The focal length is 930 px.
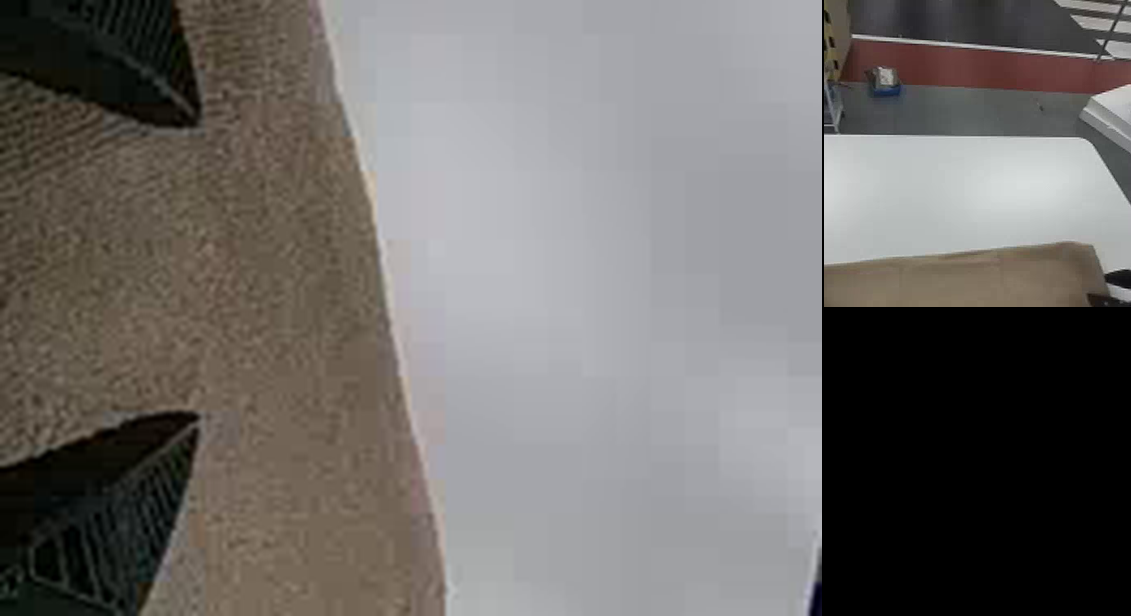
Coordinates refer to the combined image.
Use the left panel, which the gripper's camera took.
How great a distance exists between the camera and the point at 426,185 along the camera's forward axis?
0.29 meters

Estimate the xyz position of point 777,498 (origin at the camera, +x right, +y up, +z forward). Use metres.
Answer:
(0.254, -0.133, 0.622)

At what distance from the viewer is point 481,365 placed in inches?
13.48

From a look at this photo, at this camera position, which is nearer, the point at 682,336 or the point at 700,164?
the point at 700,164

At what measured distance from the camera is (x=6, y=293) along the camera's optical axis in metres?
0.22

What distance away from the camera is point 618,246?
0.37 meters

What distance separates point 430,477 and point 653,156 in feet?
0.50

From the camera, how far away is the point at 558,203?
0.33 metres

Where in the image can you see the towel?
(289,463)

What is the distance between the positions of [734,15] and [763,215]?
0.405 ft

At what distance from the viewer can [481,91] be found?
0.28m

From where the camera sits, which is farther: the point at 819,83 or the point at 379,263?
the point at 819,83

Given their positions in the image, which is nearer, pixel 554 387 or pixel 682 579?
pixel 554 387

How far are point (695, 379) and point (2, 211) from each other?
35.1cm

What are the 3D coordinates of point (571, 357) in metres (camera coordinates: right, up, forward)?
(0.067, -0.020, 0.381)

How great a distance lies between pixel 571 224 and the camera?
0.34 metres

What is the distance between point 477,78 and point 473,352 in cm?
10.3

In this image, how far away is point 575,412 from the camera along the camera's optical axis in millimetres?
401
